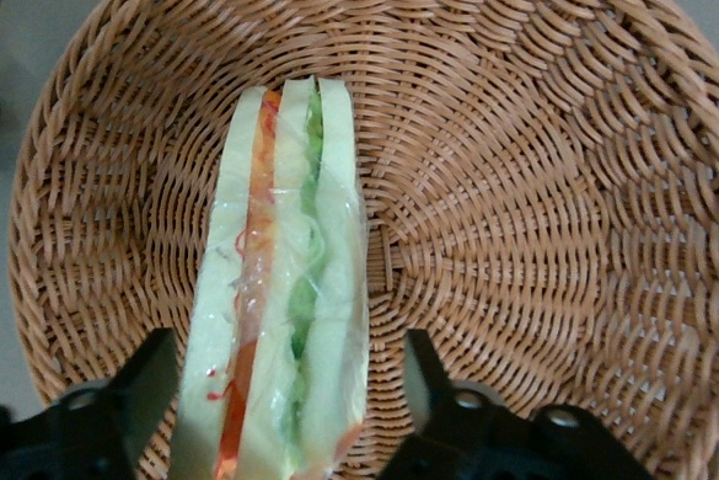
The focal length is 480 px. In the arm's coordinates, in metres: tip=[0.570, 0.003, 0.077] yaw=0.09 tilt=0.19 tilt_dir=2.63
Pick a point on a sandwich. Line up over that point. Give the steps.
Sandwich: at (279, 296)
Spot straight below the gripper: (293, 343)
Gap right in the picture ≈ 0.002 m
Gap up in the picture ≈ 0.023 m
Picture right, in the arm's axes = (cos(yaw), sin(yaw)) = (cos(0.09), sin(0.09)) = (0.996, 0.090)
Picture up, in the arm's axes = (-sin(yaw), cos(yaw)) = (-0.090, 0.996)
Move = gap right · picture right + gap up · picture up = 0.002 · (0.996, 0.090) + 0.023 · (-0.090, 0.996) = (0.000, 0.023) m
Goal = tip + move = (0.570, 0.003) + (0.000, 0.023) = (0.570, 0.026) m
Length of the move = √(0.000² + 0.023²) = 0.023 m
Already lined up (within 0.02 m)? 0.023 ≥ 0.02, so no
